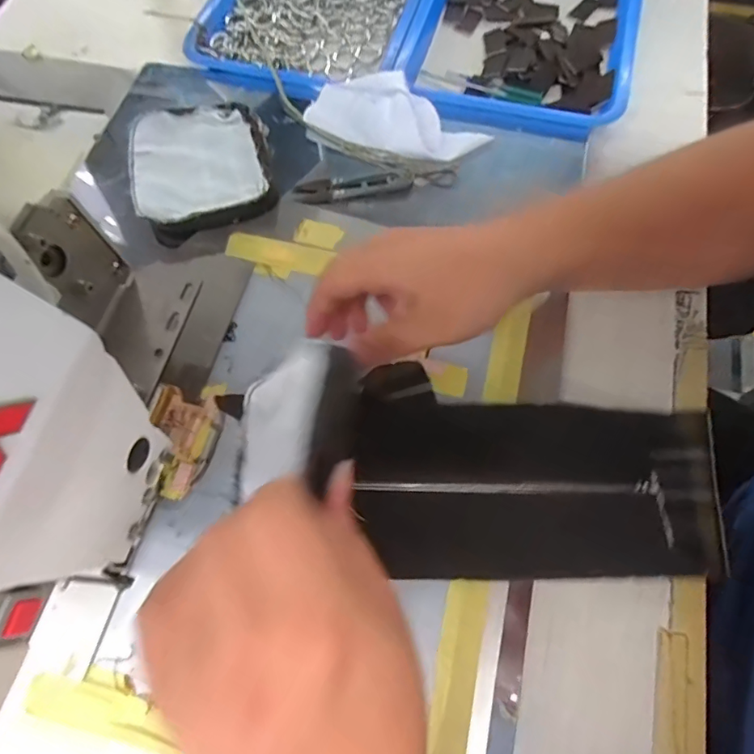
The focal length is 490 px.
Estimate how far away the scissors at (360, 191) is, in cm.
43.3
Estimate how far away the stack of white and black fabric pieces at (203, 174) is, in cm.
44.1
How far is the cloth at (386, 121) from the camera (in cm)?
45.1
